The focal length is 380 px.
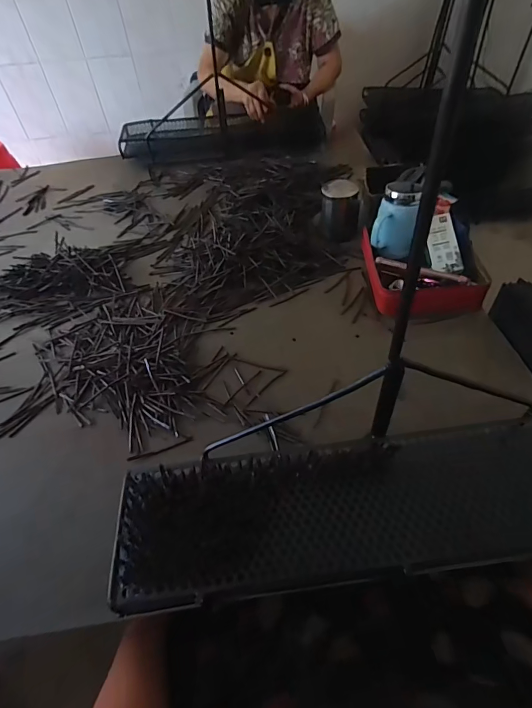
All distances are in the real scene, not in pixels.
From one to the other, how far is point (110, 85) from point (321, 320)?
1.606 metres

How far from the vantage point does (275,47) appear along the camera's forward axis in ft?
3.825

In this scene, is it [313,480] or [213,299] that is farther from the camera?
[213,299]

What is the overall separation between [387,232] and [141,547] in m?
0.689

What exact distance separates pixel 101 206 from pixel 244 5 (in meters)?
0.722

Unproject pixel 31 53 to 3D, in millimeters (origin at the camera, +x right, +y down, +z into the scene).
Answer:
(-947, -1213, 1543)

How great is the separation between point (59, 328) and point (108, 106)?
4.654 ft

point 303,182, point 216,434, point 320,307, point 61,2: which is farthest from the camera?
point 61,2

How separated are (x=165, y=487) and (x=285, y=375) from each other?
0.276 metres

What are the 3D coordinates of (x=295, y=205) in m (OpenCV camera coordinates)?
(0.075, -0.375, 0.961)

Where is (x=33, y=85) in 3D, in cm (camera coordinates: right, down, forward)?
(-98.0, -113.7, 161.5)

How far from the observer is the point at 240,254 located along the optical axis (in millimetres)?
795

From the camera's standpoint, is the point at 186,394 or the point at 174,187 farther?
the point at 174,187

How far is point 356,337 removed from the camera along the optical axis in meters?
0.699

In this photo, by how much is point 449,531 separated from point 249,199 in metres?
0.815

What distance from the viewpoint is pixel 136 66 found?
1579mm

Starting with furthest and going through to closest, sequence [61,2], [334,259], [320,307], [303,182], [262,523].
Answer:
1. [61,2]
2. [303,182]
3. [334,259]
4. [320,307]
5. [262,523]

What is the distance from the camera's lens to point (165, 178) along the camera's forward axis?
110.0 centimetres

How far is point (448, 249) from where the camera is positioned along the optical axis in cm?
74.1

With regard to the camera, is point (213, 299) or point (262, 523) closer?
point (262, 523)

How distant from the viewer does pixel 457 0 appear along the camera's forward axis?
4.697 ft

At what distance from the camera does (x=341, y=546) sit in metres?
0.411

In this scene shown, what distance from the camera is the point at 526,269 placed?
1.600 m
